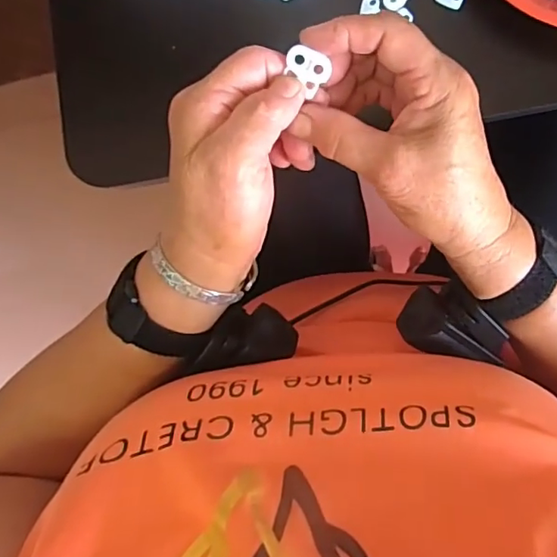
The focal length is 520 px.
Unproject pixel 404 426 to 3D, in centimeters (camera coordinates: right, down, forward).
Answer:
(5.6, 6.2, 22.7)

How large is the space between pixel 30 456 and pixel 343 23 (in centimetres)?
27.5

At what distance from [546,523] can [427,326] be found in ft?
0.375

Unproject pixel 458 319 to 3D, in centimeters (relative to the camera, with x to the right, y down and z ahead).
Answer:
(10.0, 2.2, 27.8)

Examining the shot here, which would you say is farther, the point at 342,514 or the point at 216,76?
the point at 216,76

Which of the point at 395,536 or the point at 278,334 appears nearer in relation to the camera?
the point at 395,536

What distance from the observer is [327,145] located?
0.252m

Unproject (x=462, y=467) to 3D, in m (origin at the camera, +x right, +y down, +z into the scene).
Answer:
(0.075, 0.074, 0.208)

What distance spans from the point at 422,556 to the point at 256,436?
81 mm

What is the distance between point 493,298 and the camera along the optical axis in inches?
10.70

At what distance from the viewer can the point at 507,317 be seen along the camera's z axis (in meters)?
0.276

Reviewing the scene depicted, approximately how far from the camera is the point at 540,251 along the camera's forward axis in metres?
0.261

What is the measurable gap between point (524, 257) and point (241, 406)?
160 millimetres

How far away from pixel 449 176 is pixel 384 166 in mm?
32

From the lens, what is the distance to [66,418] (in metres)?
0.317

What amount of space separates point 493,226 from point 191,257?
151 mm

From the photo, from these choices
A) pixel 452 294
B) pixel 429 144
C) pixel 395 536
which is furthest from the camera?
pixel 452 294

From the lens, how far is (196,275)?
267 mm

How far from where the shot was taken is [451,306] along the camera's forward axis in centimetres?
28.1

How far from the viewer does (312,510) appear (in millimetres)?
212

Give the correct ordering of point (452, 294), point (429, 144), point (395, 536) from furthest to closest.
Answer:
point (452, 294), point (429, 144), point (395, 536)

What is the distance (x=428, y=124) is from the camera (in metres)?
0.231
